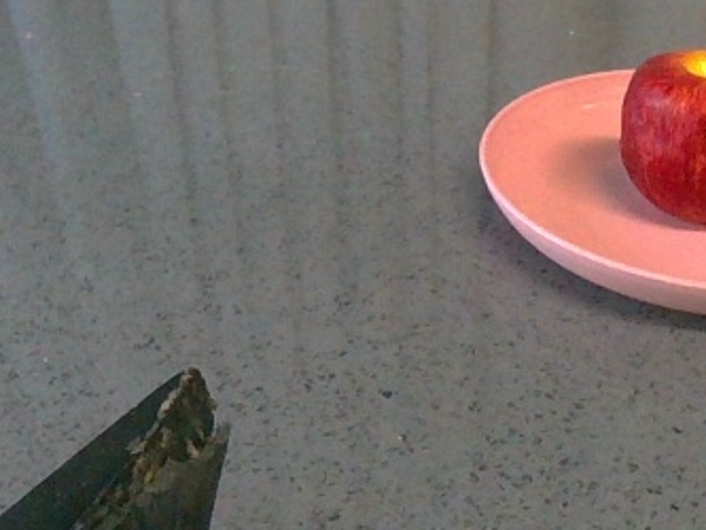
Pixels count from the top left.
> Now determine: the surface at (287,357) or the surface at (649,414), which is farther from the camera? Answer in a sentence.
In terms of distance to the camera, between the surface at (287,357) and the surface at (649,414) the larger belongs to the surface at (287,357).
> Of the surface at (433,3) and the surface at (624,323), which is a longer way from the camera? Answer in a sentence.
Between the surface at (624,323) and the surface at (433,3), the one that lies farther from the camera is the surface at (433,3).
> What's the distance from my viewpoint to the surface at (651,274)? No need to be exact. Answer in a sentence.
The z-distance from the camera to the surface at (651,274) is 268 millimetres.
